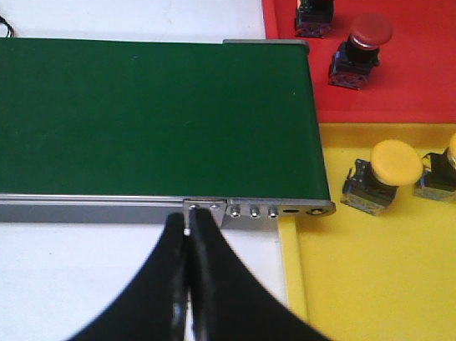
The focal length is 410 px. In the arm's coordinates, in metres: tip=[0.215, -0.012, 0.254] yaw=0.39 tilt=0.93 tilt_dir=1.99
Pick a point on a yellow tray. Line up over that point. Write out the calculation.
Yellow tray: pixel (369, 278)
Going straight down, the gripper lands at: (207, 340)
Gap right in the image ≈ 0.135 m
Gap up in the image ≈ 0.041 m
Image right, in the arm's axes = (cos(yaw), sin(yaw)) = (cos(0.39), sin(0.39)) = (0.925, 0.380)
Image up, in the arm's axes = (-sin(yaw), cos(yaw)) = (-0.380, 0.925)
Move = gap right × image right + gap up × image up = 0.135 × (0.925, 0.380) + 0.041 × (-0.380, 0.925) = (0.109, 0.089) m
Target = tip + move = (0.215, -0.012) + (0.109, 0.089) = (0.324, 0.077) m
Distance to move = √(0.109² + 0.089²) = 0.141 m
Already lined up (within 0.02 m)? 0.141 ≥ 0.02, so no
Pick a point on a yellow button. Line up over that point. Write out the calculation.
Yellow button: pixel (395, 162)
Going straight down, the gripper lands at: (207, 340)
Gap right in the image ≈ 0.148 m
Gap up in the image ≈ 0.107 m
Image right, in the arm's axes = (cos(yaw), sin(yaw)) = (cos(0.39), sin(0.39)) = (0.925, 0.380)
Image up, in the arm's axes = (-sin(yaw), cos(yaw)) = (-0.380, 0.925)
Move = gap right × image right + gap up × image up = 0.148 × (0.925, 0.380) + 0.107 × (-0.380, 0.925) = (0.096, 0.155) m
Target = tip + move = (0.215, -0.012) + (0.096, 0.155) = (0.311, 0.143) m
Distance to move = √(0.096² + 0.155²) = 0.182 m
Already lined up (within 0.02 m)? 0.182 ≥ 0.02, so no
